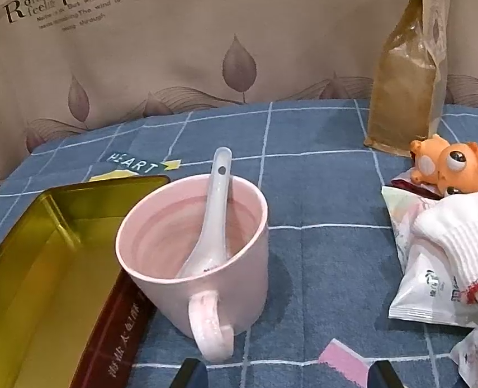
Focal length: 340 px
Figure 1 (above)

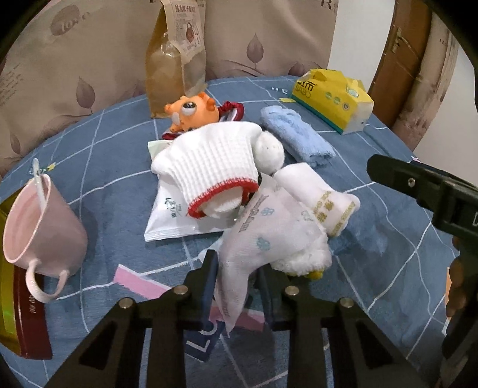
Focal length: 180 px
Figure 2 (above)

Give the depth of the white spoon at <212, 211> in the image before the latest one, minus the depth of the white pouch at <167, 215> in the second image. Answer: 3.6 inches.
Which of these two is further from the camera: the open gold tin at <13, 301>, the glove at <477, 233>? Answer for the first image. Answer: The open gold tin.
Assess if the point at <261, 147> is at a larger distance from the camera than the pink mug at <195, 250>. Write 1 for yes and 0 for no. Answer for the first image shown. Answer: 1
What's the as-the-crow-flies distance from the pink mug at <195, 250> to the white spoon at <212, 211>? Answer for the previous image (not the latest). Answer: 1.3 inches.
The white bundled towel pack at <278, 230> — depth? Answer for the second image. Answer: 4.1 inches.
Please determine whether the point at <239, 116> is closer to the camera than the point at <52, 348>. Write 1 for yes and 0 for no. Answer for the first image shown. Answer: 0
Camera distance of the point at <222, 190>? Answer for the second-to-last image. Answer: 9.2 inches.
